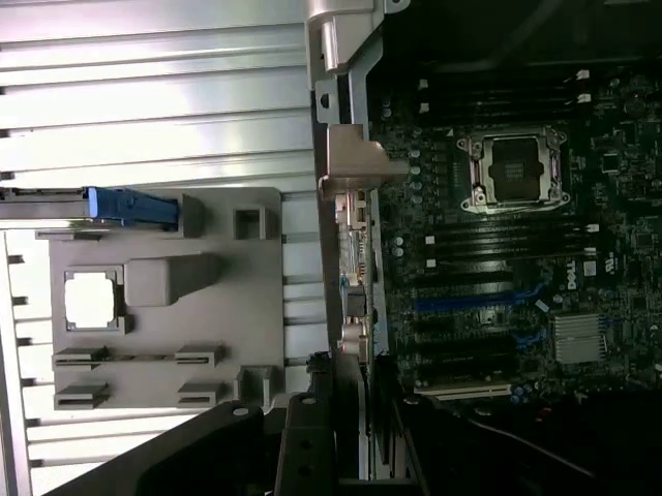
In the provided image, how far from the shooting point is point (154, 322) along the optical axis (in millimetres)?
383

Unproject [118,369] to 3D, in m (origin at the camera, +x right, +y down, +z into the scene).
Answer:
(-0.200, 0.110, 0.382)

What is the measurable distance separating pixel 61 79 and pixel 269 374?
1.115 ft

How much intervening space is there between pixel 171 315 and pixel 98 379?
9.2cm

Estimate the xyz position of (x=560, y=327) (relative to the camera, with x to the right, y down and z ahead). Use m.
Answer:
(0.210, 0.068, 0.369)

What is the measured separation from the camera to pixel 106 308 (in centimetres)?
36.6

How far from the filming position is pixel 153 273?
0.242 meters

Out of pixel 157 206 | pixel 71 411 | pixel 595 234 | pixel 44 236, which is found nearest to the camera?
pixel 157 206

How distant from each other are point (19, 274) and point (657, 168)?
1.993 feet

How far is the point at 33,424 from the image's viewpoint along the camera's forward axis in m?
0.393

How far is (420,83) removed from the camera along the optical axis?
34.7 cm

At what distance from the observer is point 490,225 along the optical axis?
36.8 centimetres

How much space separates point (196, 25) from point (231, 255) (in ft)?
0.719

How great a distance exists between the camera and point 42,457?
0.395 metres

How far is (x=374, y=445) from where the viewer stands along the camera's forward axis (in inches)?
4.99

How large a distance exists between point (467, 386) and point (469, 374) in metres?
0.014

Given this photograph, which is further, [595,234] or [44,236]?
[595,234]

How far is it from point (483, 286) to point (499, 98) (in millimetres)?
171

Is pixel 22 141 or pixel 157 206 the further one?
pixel 22 141

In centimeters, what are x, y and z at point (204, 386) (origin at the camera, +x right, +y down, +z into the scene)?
(-11.6, 12.3, 37.3)

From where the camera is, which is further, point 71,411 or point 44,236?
point 71,411

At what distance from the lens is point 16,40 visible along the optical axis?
381 millimetres

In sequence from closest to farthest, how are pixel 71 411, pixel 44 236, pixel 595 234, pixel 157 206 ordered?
1. pixel 157 206
2. pixel 44 236
3. pixel 595 234
4. pixel 71 411
